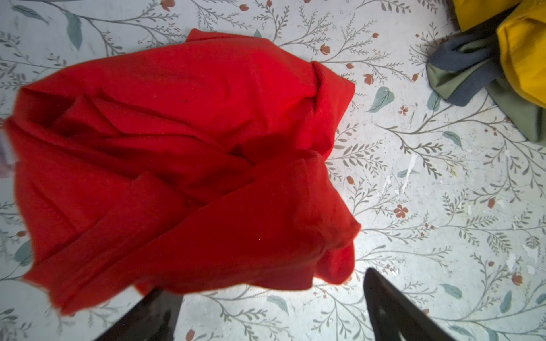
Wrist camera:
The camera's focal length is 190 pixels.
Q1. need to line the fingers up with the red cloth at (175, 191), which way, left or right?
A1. Left, no doubt.

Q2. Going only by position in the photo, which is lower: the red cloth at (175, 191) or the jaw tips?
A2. In the photo, the jaw tips appear lower than the red cloth at (175, 191).

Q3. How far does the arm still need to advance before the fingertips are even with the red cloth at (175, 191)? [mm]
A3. Around 81 mm forward.

